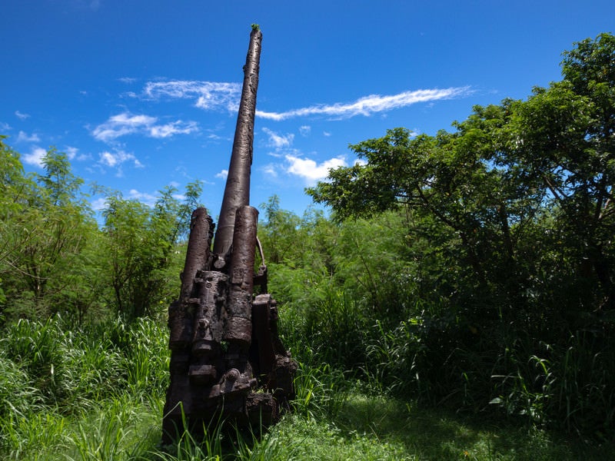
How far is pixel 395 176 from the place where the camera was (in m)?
6.74

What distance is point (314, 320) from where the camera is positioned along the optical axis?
7.21 m

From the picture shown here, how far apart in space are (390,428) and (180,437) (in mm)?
2387

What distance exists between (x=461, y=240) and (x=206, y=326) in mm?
4351

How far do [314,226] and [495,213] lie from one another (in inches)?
340

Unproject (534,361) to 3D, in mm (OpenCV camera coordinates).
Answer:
(2754, 1589, 4879)

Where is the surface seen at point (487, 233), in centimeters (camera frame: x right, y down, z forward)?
(260, 5, 584)

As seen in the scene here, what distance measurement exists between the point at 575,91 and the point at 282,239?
343 inches

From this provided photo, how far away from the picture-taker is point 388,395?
560 centimetres

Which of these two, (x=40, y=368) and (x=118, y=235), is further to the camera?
(x=118, y=235)

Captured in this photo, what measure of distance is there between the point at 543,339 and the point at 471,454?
2.11m

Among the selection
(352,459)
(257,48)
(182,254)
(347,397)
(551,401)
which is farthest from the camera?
(182,254)

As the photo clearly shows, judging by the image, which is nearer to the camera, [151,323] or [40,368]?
[40,368]

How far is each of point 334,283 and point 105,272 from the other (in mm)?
4476

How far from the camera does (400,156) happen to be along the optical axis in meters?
6.67

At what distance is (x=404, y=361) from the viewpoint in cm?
572

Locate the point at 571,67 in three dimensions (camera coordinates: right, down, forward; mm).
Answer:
(3939, -2425, 6004)

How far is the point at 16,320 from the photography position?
691cm

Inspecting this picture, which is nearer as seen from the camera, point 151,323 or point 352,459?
point 352,459

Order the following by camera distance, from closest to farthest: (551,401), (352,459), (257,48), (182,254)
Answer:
1. (352,459)
2. (551,401)
3. (257,48)
4. (182,254)

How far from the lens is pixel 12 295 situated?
7.33m

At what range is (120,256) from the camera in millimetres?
7539

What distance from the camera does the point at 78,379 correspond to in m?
5.57
